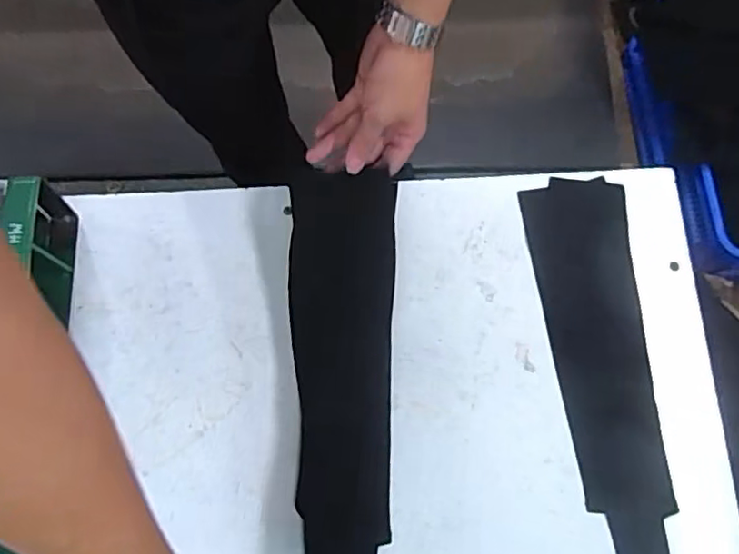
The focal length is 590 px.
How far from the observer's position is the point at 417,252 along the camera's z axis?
0.65 meters

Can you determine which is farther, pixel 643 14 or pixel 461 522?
pixel 643 14

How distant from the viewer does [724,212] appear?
3.756 ft

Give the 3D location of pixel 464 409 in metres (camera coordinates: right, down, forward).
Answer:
(0.097, 0.138, 0.615)

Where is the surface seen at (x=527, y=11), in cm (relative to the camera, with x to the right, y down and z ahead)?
(39.4, -66.4, 148.9)

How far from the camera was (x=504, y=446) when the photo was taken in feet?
1.98

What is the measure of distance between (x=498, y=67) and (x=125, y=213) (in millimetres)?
1054

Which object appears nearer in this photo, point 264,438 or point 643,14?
point 264,438

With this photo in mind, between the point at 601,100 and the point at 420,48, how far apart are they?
1072mm

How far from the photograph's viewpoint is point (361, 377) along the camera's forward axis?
0.58 meters

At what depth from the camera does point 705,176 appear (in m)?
1.16

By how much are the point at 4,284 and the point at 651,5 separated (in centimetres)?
176.7

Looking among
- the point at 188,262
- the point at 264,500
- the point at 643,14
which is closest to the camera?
the point at 264,500

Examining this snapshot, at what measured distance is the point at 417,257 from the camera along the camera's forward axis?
25.59 inches

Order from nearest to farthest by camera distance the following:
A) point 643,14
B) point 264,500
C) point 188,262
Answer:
point 264,500 < point 188,262 < point 643,14

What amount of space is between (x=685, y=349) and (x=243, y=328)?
1.528 ft

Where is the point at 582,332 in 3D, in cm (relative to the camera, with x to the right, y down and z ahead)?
(22.5, 6.0, 62.8)

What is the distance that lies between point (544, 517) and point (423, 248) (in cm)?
29.9

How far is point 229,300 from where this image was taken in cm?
63.9

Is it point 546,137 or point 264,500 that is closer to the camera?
point 264,500

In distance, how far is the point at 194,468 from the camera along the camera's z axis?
1.949 feet

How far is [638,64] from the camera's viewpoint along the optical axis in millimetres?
1411

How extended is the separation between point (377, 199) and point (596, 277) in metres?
0.26
